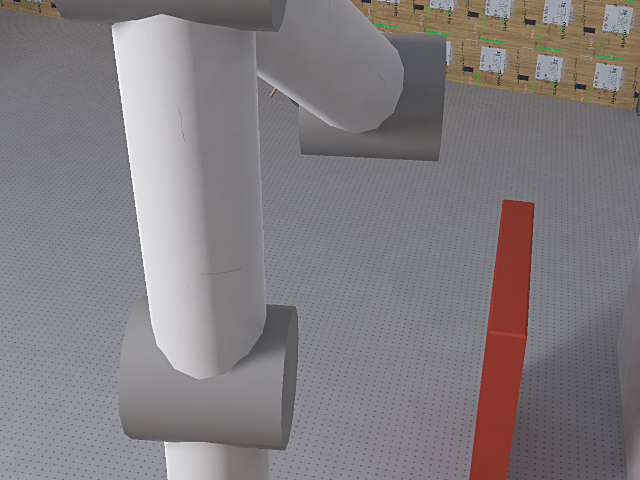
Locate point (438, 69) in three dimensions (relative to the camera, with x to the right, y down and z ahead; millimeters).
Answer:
(70, -101, 570)

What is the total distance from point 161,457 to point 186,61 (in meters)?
1.609

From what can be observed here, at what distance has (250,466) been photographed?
545mm

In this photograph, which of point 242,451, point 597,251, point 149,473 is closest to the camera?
point 242,451

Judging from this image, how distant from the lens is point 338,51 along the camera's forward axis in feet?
1.593

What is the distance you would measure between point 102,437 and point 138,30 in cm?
167.3

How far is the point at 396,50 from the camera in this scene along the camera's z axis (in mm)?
574

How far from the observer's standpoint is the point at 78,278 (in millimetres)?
2463

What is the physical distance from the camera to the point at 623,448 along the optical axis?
1.939 metres

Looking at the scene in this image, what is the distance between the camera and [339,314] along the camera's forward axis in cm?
233.7

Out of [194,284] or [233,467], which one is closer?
[194,284]

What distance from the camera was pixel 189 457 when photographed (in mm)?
535

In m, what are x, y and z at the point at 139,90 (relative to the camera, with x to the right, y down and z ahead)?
(-0.076, -0.063, 0.407)

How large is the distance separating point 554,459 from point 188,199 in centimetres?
163.0

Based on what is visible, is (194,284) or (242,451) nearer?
(194,284)

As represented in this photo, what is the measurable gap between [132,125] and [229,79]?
51 millimetres

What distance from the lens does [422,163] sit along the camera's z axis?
3078mm

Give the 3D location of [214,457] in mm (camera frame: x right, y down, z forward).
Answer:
(-58, 120, 531)

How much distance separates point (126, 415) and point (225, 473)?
69 mm

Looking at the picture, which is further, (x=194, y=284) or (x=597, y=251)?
(x=597, y=251)

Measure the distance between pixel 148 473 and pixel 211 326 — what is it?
1.467 meters

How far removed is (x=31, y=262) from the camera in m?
2.528

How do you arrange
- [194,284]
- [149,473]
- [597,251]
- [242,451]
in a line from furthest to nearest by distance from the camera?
[597,251] > [149,473] > [242,451] > [194,284]
